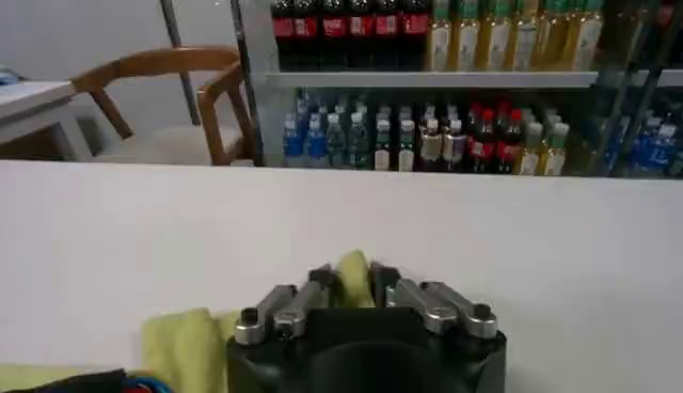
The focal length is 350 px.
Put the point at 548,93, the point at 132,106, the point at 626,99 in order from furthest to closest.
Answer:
the point at 132,106 → the point at 548,93 → the point at 626,99

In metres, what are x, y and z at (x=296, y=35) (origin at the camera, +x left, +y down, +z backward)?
(0.138, -0.464, -0.976)

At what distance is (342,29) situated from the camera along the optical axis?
942 millimetres

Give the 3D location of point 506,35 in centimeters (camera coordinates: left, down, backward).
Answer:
(-41.4, -43.1, -90.3)

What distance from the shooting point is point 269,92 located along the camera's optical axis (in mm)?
1052

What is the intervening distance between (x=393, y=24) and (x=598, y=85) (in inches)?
21.61

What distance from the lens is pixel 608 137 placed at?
897mm

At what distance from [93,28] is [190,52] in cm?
102.2

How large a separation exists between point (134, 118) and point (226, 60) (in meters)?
1.094

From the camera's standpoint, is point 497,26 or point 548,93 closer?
point 497,26

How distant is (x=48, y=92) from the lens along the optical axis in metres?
0.758

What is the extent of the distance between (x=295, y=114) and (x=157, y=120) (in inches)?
44.88

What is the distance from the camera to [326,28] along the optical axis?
3.107 ft

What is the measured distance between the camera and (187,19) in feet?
5.165

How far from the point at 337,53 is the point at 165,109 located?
4.096ft

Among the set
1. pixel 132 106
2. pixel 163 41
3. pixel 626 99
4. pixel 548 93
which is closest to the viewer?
pixel 626 99

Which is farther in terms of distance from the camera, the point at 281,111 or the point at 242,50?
the point at 281,111

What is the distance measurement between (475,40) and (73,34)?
1.918 meters

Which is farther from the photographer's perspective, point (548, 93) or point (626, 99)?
point (548, 93)

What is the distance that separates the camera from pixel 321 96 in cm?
112.5

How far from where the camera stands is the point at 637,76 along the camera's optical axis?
2.674 ft

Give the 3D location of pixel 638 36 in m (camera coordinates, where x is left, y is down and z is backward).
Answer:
(-0.652, -0.370, -0.779)

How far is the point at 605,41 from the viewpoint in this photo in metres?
0.868
